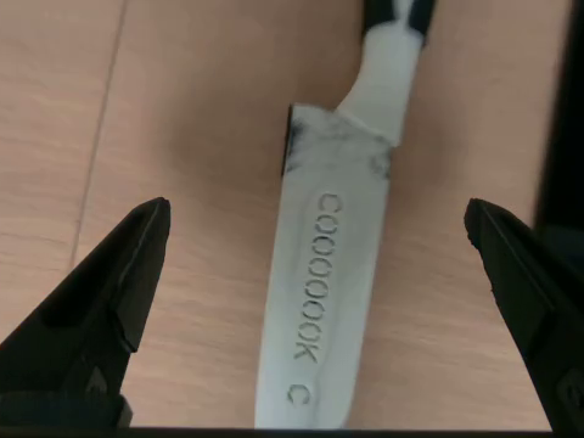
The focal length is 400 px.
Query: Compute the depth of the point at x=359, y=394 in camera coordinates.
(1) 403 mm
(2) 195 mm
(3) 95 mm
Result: 2
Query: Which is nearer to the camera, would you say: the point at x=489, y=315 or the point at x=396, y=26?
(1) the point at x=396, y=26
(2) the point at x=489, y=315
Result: 1
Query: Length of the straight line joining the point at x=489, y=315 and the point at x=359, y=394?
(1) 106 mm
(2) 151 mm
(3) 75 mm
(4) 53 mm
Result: 3
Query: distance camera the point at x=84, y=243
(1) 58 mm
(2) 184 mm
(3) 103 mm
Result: 2
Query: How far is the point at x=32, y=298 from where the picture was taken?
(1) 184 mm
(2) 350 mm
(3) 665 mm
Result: 1
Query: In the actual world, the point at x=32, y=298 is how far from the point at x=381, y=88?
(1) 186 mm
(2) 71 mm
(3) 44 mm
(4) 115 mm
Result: 1
